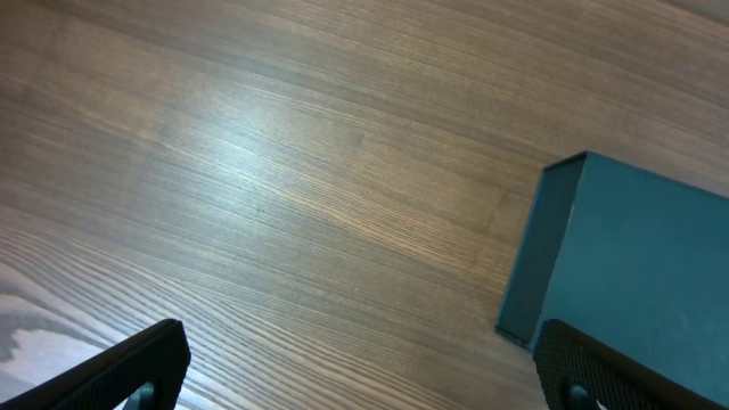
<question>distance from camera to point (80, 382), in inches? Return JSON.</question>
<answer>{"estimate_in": 2.4}</answer>
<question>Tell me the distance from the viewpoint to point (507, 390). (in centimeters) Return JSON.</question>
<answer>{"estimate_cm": 38.1}</answer>
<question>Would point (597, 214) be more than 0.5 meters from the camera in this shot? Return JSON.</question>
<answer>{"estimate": false}</answer>
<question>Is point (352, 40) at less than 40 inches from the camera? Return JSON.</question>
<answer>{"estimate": true}</answer>
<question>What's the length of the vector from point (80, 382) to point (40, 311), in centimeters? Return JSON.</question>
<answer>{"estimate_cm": 43.9}</answer>
